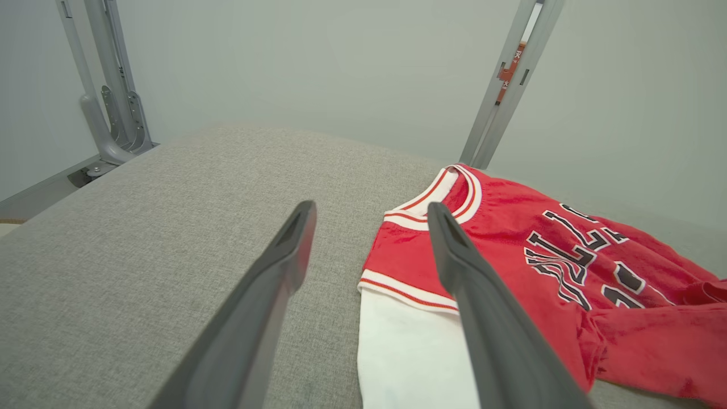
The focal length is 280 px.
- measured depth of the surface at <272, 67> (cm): 70.0
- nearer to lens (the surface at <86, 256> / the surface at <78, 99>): surface at <86, 256>
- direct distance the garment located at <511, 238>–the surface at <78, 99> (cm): 100.0
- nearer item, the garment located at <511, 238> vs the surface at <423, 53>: garment located at <511, 238>
